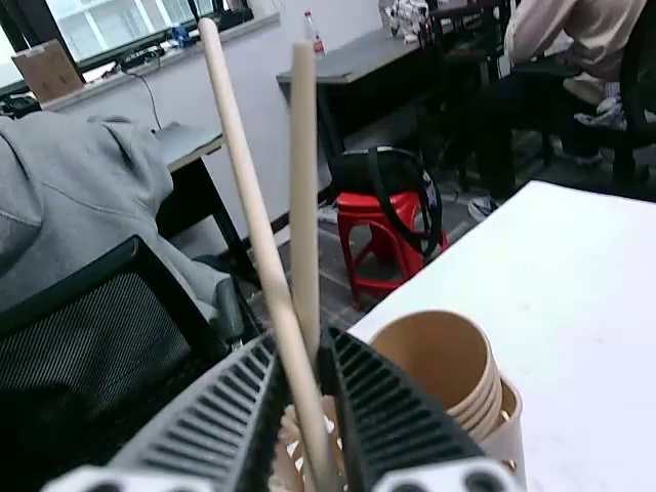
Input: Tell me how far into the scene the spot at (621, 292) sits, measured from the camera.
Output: 49 centimetres or so.
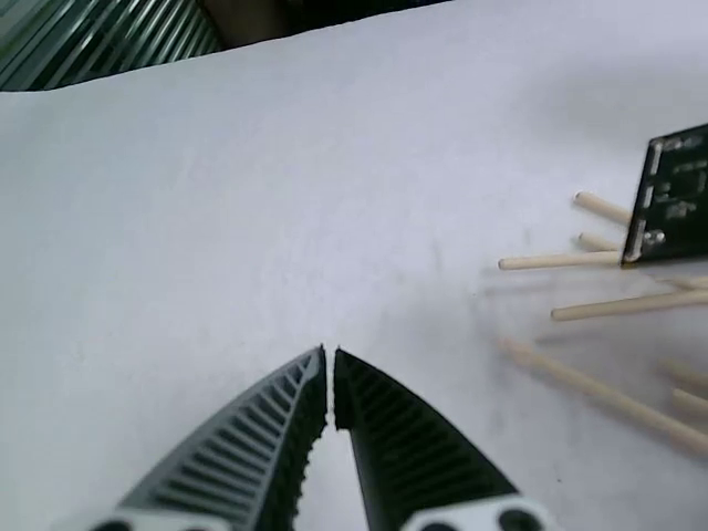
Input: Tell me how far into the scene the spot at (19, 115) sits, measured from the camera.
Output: 46 centimetres or so.
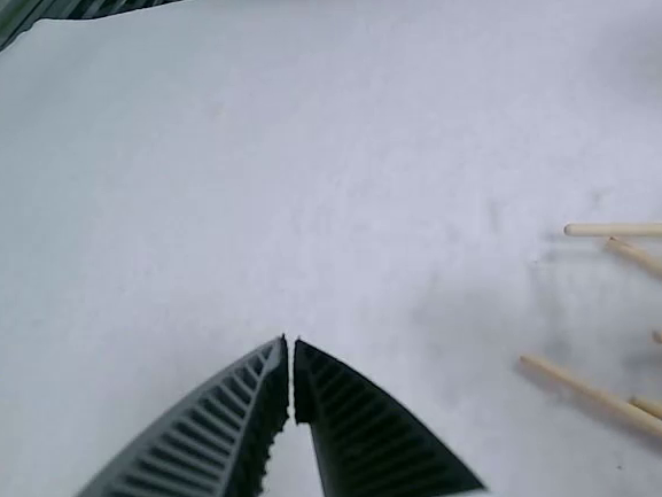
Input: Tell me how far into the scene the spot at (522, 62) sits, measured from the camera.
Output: 29 centimetres or so.
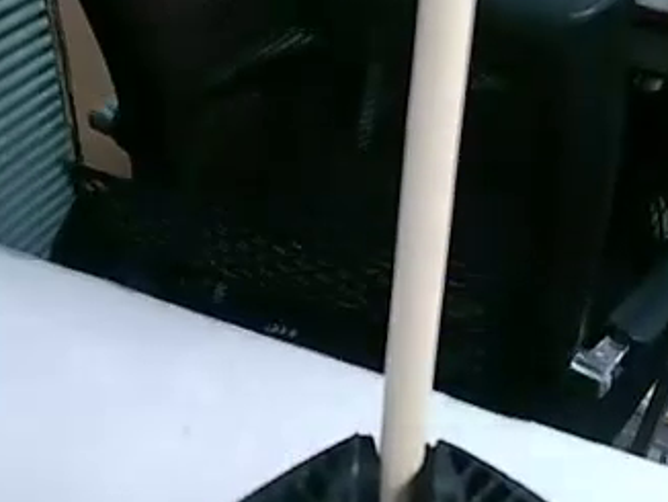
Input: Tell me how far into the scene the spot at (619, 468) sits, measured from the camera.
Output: 42 centimetres or so.
